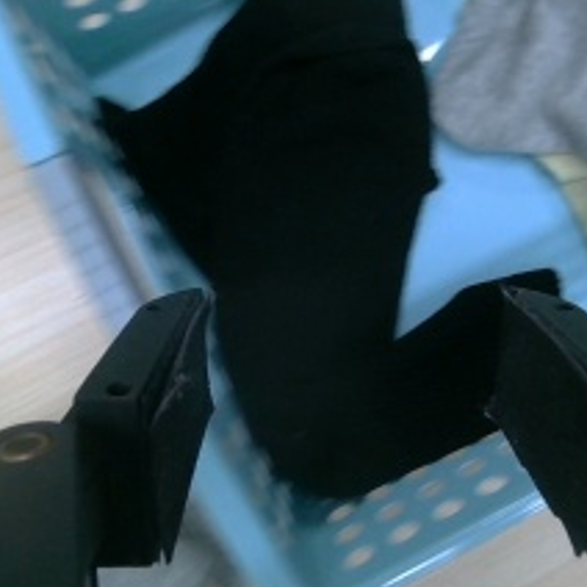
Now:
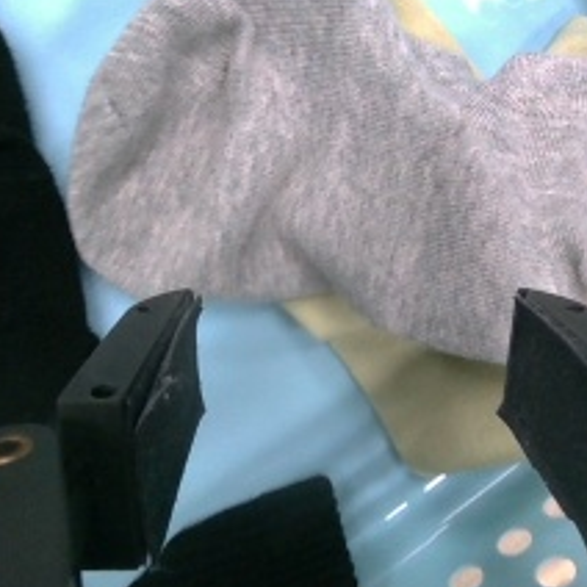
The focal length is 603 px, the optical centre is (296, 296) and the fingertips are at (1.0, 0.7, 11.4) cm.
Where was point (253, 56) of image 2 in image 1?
[546, 7]
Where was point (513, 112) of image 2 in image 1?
out of view
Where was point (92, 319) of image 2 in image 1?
[434, 159]
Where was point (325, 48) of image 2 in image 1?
out of view
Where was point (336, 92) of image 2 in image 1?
out of view
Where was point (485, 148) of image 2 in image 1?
out of view
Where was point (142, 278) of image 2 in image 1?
[465, 132]
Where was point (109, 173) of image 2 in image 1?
[456, 68]
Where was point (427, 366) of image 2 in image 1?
out of view
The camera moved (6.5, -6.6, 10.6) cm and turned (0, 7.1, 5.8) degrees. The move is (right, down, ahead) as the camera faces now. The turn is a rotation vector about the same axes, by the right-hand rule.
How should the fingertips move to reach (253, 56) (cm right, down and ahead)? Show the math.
Match in image 1: (546, 7)
Lens distortion: small
With the camera's turn undone = (546, 7) rotated by (0, -7.1, -5.8) degrees = (434, -1)
Shift in x = 434 − 253 = 181 px
Pixels from centre = 434 − 296 = 138 px
Depth = (focal length × move right − pixels from centre × move ahead) / shift = (603 × 6.5 − 138 × 10.6) / 181 = (3919.5 − 1462.8) / 181 = 2456.7 / 181 = 13.6 cm
Right of the camera = (x − centre x) × depth / focal length = (253 − 296) × 13.6 / 603 = -1.0 cm
Down from the camera = (y − centre y) × depth / focal length = (56 − 296) × 13.6 / 603 = -5.4 cm
Offset = (right, down, depth) − fingertips = (-1.0, -5.4, 13.6) − (1.0, 0.7, 11.4) = (-2.0, -6.1, 2.2) cm
If I closed now, would that point be between the fingertips? no
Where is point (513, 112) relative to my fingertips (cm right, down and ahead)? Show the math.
Match in image 1: out of view, so can't triangulate
Depth ≈ 12.5 cm
Right of the camera = (x − centre x) × depth / focal length = (513 − 296) × 12.5 / 603 = 4.5 cm
Down from the camera = (y − centre y) × depth / focal length = (112 − 296) × 12.5 / 603 = -3.8 cm
Offset = (right, down, depth) − fingertips = (4.5, -3.8, 12.5) − (1.0, 0.7, 11.4) = (3.5, -4.5, 1.1) cm
If I closed now, would that point be between the fingertips? no
